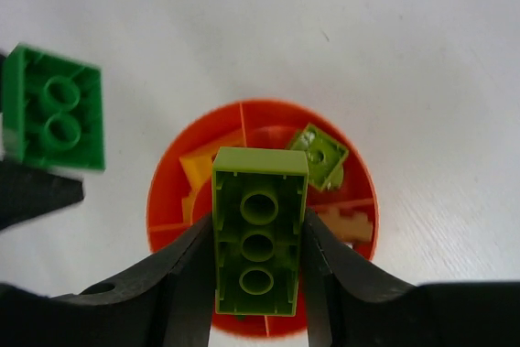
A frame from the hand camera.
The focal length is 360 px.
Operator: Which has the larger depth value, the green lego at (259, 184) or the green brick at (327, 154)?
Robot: green brick
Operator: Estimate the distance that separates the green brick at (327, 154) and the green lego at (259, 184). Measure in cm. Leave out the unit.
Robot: 11.8
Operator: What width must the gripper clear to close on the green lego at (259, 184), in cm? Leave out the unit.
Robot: 2.9
